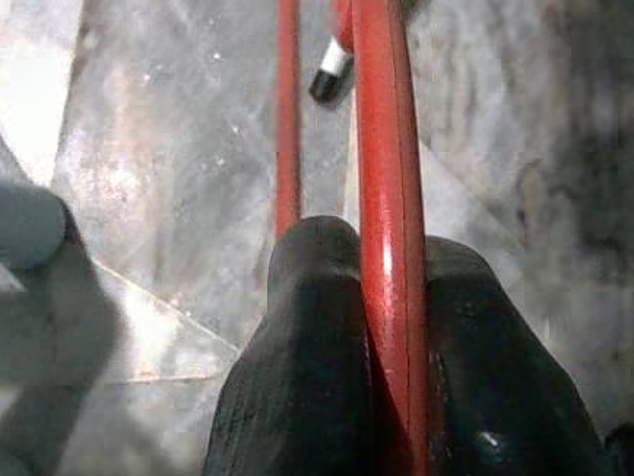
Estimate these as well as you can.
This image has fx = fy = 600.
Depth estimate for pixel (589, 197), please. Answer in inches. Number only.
24.8
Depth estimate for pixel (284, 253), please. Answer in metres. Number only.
0.087
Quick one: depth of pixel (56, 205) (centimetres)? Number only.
61.0
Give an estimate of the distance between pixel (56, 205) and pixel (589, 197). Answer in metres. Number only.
0.560
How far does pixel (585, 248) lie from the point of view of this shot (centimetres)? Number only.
62.2
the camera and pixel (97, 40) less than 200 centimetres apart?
Yes.
